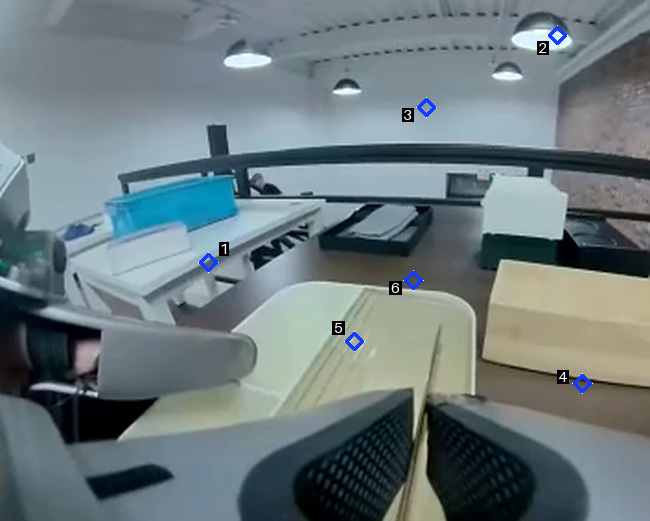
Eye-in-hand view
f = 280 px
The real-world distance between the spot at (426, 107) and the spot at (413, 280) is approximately 602.3 centimeters.
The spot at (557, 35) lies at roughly 135.9 centimeters from the camera.
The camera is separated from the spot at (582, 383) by 20.3 centimeters.
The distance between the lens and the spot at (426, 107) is 516.7 centimeters.
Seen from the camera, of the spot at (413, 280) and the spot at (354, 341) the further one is the spot at (413, 280).
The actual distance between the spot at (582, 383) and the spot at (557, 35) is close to 279.5 centimeters.
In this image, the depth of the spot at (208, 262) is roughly 82.6 centimeters.
